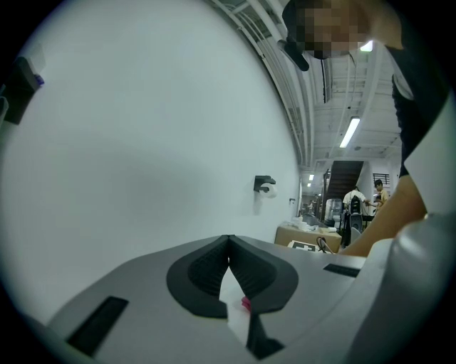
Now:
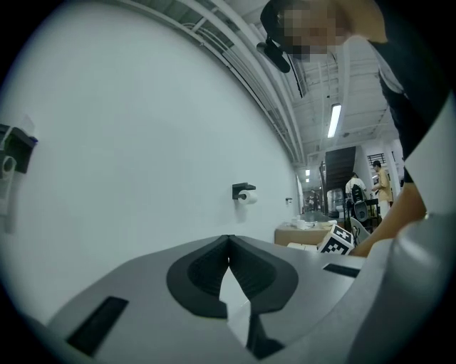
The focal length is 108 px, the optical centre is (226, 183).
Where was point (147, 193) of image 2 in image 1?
[180, 171]
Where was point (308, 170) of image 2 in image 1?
[312, 175]
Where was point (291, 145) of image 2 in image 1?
[303, 147]
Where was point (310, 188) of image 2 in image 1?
[310, 193]
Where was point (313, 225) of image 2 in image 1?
[314, 228]
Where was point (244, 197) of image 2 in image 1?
[266, 190]
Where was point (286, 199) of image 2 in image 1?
[290, 199]
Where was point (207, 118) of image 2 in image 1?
[242, 102]
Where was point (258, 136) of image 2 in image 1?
[278, 132]
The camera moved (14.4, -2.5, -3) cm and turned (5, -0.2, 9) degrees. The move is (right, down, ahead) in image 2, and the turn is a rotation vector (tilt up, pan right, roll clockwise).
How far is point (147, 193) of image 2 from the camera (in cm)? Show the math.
In image 1: (180, 171)
Lens distortion: too large to triangulate
Depth ≈ 33.6 cm
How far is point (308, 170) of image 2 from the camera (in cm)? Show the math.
In image 1: (312, 175)
Lens distortion: too large to triangulate
Depth ≈ 452.2 cm
